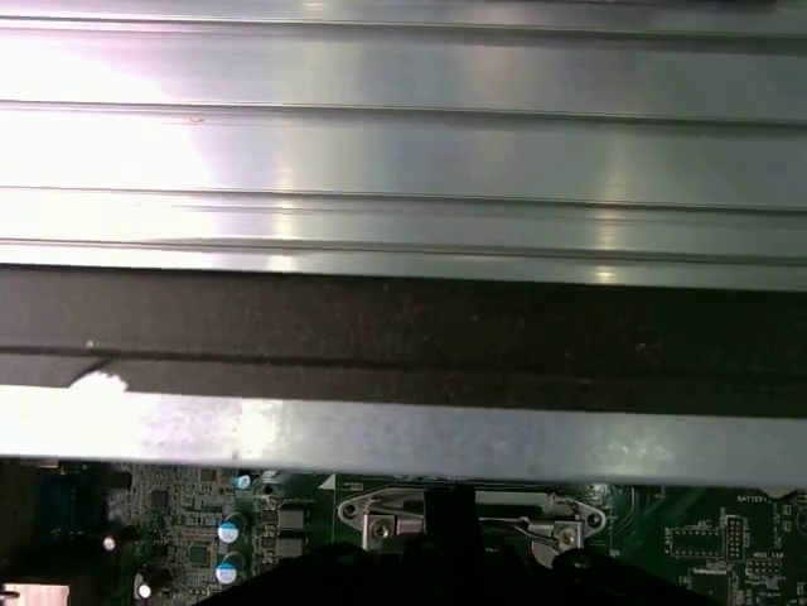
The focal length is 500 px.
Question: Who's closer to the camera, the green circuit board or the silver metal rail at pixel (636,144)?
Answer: The green circuit board.

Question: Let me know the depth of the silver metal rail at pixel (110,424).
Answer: Approximately 5 cm.

